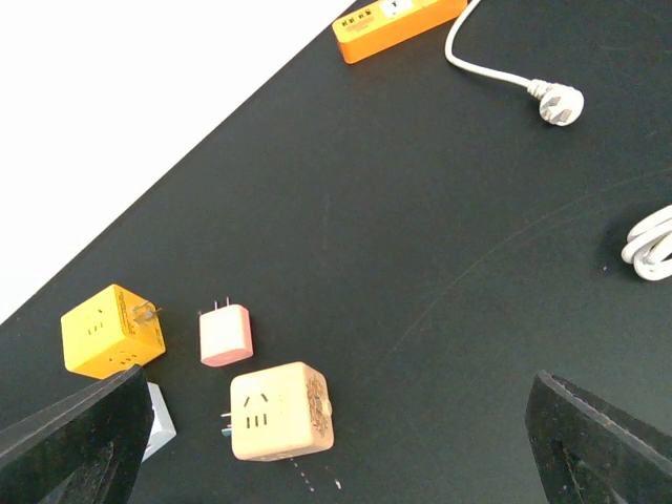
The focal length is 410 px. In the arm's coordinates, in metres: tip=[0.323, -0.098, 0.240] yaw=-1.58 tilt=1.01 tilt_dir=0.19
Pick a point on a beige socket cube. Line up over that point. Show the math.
Beige socket cube: pixel (280, 406)
Where the gripper would land: (438, 464)
Gap right in the picture ≈ -0.095 m
Gap up in the picture ≈ 0.032 m
Picture right, in the arm's axes = (cos(yaw), sin(yaw)) = (cos(-1.58), sin(-1.58)) = (-0.009, -1.000)
Picture up, in the arm's axes = (-sin(yaw), cos(yaw)) = (1.000, -0.009)
Move = gap right · picture right + gap up · picture up = -0.095 · (-0.009, -1.000) + 0.032 · (1.000, -0.009) = (0.033, 0.095) m
New position = tip + move = (0.323, -0.098) + (0.033, 0.095) = (0.356, -0.003) m
Length of the move = √(0.033² + 0.095²) = 0.101 m
Already lined up (within 0.02 m)? 0.101 ≥ 0.02, so no
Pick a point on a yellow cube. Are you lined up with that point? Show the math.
Yellow cube: pixel (110, 331)
Where the gripper would land: (438, 464)
Gap right in the picture ≈ -0.258 m
Gap up in the picture ≈ 0.100 m
Picture right, in the arm's axes = (cos(yaw), sin(yaw)) = (cos(-1.58), sin(-1.58)) = (-0.009, -1.000)
Picture up, in the arm's axes = (-sin(yaw), cos(yaw)) = (1.000, -0.009)
Move = gap right · picture right + gap up · picture up = -0.258 · (-0.009, -1.000) + 0.100 · (1.000, -0.009) = (0.102, 0.257) m
New position = tip + move = (0.323, -0.098) + (0.102, 0.257) = (0.425, 0.159) m
Length of the move = √(0.102² + 0.257²) = 0.277 m
Lined up (within 0.02 m)? 0.277 ≥ 0.02, so no
